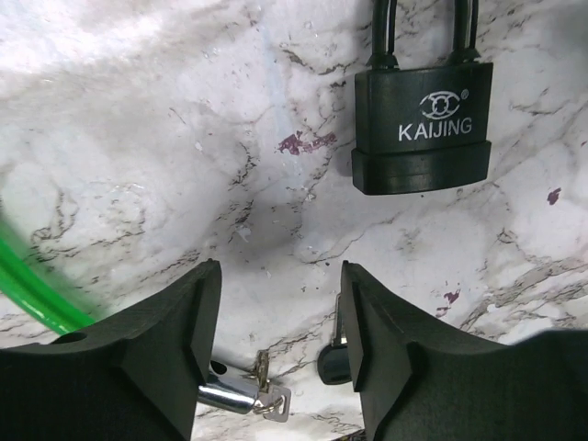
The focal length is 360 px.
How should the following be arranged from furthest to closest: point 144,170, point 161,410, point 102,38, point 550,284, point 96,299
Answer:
point 550,284, point 96,299, point 144,170, point 102,38, point 161,410

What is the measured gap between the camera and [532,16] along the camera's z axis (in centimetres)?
15.5

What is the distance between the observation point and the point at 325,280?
0.630ft

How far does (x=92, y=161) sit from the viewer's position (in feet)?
0.475

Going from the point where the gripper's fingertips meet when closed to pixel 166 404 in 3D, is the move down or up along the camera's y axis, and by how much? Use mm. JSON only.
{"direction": "down", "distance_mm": 26}

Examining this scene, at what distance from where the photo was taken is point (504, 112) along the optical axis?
0.172m

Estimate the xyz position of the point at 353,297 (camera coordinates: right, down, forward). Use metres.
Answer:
(0.019, 0.024, 0.120)

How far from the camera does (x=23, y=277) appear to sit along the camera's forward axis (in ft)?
0.486

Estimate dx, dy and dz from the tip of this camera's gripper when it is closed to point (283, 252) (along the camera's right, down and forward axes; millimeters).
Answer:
(0, -5, 31)

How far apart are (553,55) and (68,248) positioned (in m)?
0.237

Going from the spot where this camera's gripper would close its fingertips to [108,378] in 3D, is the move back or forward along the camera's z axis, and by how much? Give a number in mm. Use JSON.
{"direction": "back", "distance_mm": 88}

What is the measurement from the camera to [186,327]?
0.105 metres

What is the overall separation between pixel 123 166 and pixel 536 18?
0.188 metres

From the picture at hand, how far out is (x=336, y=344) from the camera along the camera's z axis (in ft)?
0.689

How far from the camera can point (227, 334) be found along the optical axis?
0.637 ft

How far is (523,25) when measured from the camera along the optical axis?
156mm

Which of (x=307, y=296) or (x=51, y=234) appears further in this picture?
(x=307, y=296)

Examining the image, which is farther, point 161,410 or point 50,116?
point 50,116

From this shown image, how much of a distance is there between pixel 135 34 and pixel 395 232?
0.145m

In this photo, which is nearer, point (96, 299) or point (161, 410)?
point (161, 410)

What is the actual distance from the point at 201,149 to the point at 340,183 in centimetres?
6.5

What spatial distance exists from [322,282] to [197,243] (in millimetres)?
68

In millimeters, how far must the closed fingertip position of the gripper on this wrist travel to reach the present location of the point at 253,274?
36

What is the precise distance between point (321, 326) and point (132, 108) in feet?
0.475

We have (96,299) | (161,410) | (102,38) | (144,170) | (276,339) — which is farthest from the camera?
(276,339)

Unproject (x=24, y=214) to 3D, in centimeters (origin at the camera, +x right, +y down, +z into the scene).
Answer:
(-11.3, -0.4, 14.8)

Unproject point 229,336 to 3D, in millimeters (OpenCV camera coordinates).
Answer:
(-37, 61, 195)
